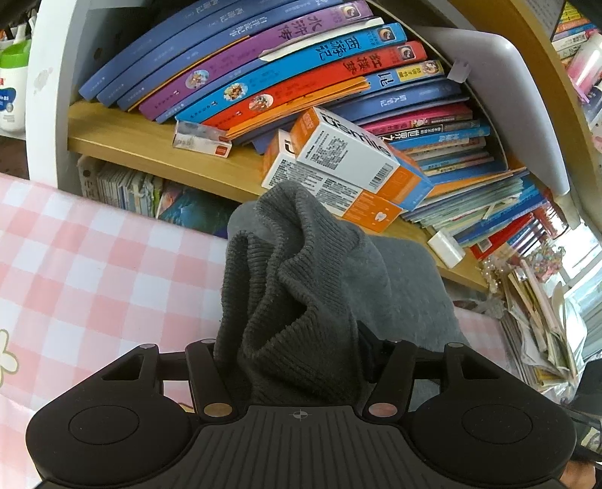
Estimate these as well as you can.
**Give the 3D distance separating pixel x=83, y=376 and pixel x=126, y=360. (in centimeters) Answer in a sentence.**
I'd say 8.2 cm.

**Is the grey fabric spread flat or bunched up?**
It is bunched up into a heap.

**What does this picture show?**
A black gripper is at a bundled dark grey fabric item on a table with a pink and white checked cover, with a shelf of books and small boxes behind it.

**Which of the two, the dark grey knitted garment near x=301, y=286 or the wooden bookshelf near x=151, y=151, is further from the camera? Answer in a sentence.**
The wooden bookshelf is more distant.

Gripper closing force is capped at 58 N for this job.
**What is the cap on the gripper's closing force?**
58 N

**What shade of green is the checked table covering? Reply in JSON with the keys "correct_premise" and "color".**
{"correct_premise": false, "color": "pink and white"}

